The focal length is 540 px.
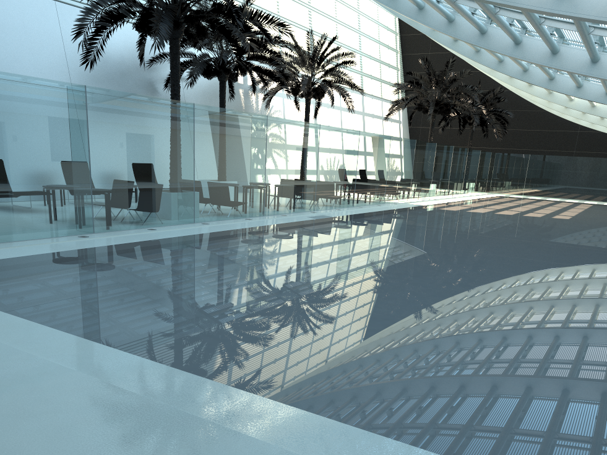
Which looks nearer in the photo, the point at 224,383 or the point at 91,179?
the point at 224,383

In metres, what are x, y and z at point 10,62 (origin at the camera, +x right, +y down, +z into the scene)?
(-8.14, -4.49, 16.05)

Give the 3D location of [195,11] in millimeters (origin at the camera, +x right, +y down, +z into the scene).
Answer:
(-2413, -4741, 13160)

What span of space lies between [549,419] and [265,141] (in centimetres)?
1232

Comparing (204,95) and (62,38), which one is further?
(204,95)

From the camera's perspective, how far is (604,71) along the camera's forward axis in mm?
13853

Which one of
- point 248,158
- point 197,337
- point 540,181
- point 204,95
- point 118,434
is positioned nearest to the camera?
point 118,434

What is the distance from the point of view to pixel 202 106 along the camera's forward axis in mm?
12932

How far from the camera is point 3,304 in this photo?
18.8ft

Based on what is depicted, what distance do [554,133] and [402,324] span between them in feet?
117

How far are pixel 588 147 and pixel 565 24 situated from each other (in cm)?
2785

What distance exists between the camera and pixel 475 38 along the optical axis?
1539 cm

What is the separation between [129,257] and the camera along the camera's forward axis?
8.72 metres

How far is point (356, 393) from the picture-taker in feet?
13.0

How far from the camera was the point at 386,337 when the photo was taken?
5.35m

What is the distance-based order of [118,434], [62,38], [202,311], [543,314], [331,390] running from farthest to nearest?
[62,38]
[543,314]
[202,311]
[331,390]
[118,434]

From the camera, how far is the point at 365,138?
67.0 ft

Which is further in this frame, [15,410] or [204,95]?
[204,95]

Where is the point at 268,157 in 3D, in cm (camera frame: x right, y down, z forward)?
(-96, -186, 1533)

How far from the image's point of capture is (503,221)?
18.5 m

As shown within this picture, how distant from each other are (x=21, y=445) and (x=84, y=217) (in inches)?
317

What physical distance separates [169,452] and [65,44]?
17.5 metres

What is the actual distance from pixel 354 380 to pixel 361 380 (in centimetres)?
6
